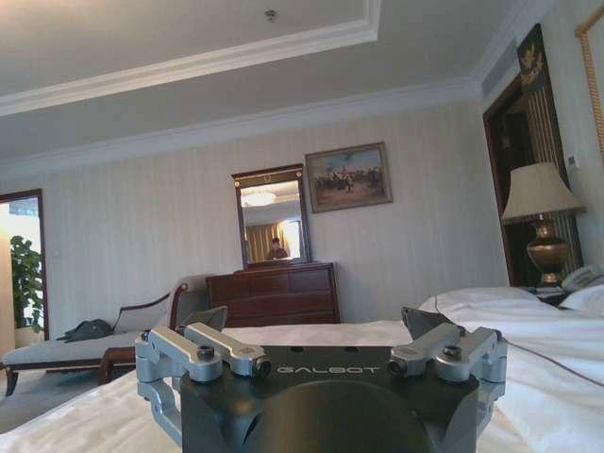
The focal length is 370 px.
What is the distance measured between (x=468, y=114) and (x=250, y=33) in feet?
6.876

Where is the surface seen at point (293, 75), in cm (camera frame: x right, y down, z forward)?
(-3.0, -124.9, 303.0)

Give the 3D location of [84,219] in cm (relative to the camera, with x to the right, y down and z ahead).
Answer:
(-226.8, -9.6, 392.8)

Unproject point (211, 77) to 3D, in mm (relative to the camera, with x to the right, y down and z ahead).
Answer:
(-671, -1180, 2895)

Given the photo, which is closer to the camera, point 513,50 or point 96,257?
point 513,50

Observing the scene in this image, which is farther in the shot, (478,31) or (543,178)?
(478,31)

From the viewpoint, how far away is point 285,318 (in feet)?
10.052

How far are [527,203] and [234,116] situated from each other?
2.664 m

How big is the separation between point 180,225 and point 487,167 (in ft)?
9.774

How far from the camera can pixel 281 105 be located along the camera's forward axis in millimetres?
3533

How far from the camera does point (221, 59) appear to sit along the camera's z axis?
2.792m

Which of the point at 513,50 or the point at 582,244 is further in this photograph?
the point at 513,50

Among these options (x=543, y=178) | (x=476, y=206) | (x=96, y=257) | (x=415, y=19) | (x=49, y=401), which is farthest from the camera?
(x=96, y=257)

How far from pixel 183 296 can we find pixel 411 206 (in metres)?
2.157

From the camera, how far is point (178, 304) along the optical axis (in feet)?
9.798

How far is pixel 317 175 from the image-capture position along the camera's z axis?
3.580 metres

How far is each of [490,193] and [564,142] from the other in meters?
1.179

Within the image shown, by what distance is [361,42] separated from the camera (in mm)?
2653

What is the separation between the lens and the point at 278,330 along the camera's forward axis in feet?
4.992

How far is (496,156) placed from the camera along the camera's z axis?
320.8cm

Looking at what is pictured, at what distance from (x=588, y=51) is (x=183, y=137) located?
3.293 metres

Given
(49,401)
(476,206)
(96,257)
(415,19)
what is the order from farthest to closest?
(96,257), (476,206), (49,401), (415,19)

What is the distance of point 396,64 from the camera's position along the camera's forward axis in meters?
3.040
